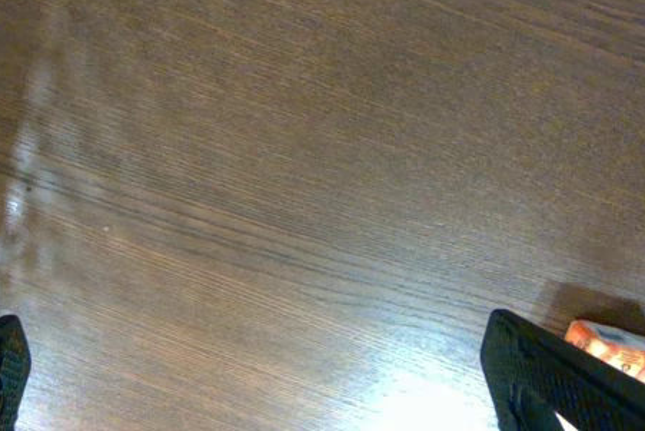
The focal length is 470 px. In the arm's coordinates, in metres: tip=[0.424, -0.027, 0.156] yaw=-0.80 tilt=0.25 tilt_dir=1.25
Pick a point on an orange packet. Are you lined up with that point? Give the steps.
Orange packet: pixel (618, 347)
Where the gripper would land: (293, 166)
Error right in the image ~ 0.170 m
Error up in the image ~ -0.086 m
Image right, in the arm's axes = (cos(yaw), sin(yaw)) = (cos(-0.80), sin(-0.80)) = (0.697, -0.717)
Image up, in the arm's axes = (-sin(yaw), cos(yaw)) = (0.717, 0.697)
Move = error right * image right + error up * image up = 0.170 * (0.697, -0.717) + (-0.086) * (0.717, 0.697) = (0.057, -0.182) m
New position = tip + move = (0.424, -0.027) + (0.057, -0.182) = (0.481, -0.209) m
Length of the move = sqrt(0.057**2 + (-0.182)**2) = 0.191 m
Lined up (within 0.02 m)? 0.191 >= 0.02, so no
